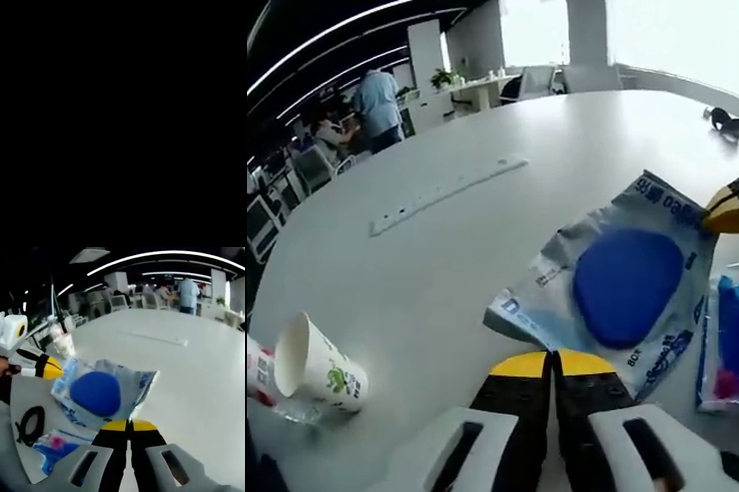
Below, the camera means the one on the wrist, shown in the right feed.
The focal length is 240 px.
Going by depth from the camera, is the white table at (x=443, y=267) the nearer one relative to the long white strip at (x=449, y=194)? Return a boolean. true
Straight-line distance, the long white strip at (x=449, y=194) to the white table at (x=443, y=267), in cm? 16 centimetres
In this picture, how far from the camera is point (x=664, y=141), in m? 0.40 metres
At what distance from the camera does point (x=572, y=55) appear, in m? 2.10 metres
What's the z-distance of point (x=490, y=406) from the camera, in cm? 6 centimetres
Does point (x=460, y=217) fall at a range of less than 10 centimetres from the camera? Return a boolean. false
